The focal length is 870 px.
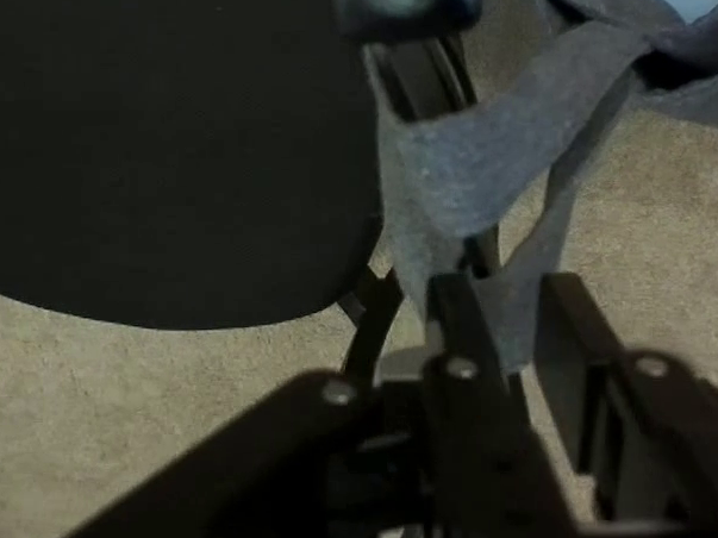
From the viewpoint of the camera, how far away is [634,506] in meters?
0.121

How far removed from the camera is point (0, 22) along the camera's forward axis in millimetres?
642

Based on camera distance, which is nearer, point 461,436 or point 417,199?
point 461,436

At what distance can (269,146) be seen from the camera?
25.17 inches

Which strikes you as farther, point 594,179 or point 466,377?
point 594,179

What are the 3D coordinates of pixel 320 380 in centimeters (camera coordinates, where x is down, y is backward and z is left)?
(1.6, -12.2, 0.5)

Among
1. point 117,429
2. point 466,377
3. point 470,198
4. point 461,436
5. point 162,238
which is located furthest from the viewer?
point 117,429

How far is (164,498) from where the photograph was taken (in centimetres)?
9.9

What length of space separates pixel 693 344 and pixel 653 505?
3.609 feet

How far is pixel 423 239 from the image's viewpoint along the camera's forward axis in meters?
0.191

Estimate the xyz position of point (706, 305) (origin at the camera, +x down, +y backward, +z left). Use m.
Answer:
(0.046, -1.105, -0.438)

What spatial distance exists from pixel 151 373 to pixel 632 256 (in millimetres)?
786

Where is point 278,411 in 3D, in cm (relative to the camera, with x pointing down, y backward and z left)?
(1.9, -11.6, 1.1)

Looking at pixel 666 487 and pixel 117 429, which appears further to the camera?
pixel 117 429

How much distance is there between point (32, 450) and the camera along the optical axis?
161.5 cm

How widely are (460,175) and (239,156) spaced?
495 mm

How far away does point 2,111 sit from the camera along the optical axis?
0.681 meters

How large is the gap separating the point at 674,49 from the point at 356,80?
10.89 inches

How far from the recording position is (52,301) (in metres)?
0.768

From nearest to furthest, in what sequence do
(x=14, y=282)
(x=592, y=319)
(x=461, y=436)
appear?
1. (x=461, y=436)
2. (x=592, y=319)
3. (x=14, y=282)

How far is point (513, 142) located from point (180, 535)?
11.9 cm

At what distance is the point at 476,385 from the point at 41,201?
0.656 meters

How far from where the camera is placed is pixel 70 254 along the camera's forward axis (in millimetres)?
734
